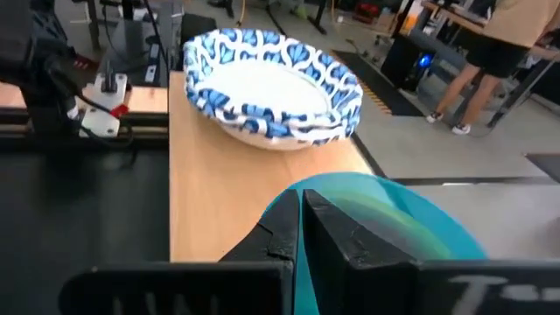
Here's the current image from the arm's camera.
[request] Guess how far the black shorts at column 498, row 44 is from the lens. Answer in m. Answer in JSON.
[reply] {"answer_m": 2.11}
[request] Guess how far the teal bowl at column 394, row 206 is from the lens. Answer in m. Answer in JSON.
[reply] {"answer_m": 0.18}
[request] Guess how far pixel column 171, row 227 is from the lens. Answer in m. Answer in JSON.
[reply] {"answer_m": 0.19}
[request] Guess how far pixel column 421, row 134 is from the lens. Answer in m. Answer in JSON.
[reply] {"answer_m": 2.36}
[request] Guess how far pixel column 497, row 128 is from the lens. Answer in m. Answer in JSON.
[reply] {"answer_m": 2.81}
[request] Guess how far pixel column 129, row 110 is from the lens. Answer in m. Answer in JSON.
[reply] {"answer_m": 0.47}
